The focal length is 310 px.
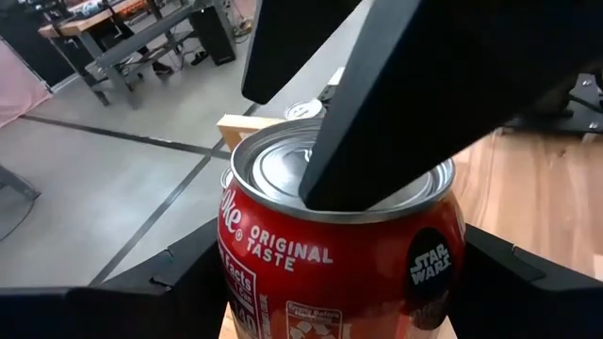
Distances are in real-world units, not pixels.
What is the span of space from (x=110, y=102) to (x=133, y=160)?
1.490 meters

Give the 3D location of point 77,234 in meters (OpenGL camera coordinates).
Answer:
(-1.419, -0.396, -1.900)

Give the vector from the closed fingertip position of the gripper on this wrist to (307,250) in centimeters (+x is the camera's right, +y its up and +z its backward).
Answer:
(-0.9, 0.3, 4.6)

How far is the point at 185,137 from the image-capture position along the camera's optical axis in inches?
96.59

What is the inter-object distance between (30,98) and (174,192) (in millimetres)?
3327

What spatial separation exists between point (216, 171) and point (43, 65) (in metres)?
3.511

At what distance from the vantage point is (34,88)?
12.399 feet

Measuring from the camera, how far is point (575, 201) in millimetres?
366

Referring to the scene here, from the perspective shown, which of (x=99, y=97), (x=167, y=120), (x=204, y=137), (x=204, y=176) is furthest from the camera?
(x=99, y=97)

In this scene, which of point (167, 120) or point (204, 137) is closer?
point (204, 137)

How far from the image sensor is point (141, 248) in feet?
5.502

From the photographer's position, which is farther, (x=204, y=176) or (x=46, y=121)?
(x=46, y=121)

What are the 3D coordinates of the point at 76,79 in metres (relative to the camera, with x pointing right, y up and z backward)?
(-3.183, 1.299, -4.242)

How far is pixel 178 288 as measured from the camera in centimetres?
6.3

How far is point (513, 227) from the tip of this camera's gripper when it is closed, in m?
0.353

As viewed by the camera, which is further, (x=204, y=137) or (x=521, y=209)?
(x=204, y=137)

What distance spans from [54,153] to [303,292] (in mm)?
3634

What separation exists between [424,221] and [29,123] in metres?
4.821

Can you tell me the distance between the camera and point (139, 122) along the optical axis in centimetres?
286.1

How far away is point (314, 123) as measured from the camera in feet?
0.317

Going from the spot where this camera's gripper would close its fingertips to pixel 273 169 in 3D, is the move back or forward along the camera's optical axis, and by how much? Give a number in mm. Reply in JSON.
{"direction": "back", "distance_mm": 34}

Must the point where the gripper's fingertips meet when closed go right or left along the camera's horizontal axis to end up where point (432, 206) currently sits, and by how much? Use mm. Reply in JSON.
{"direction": "right", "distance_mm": 18}

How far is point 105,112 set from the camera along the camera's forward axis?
10.607ft

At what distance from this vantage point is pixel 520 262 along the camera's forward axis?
0.066m

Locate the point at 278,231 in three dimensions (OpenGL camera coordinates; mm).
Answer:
(-5, -13, -66)

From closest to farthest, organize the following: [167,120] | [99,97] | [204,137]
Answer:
[204,137] < [167,120] < [99,97]

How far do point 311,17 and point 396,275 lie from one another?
0.324ft
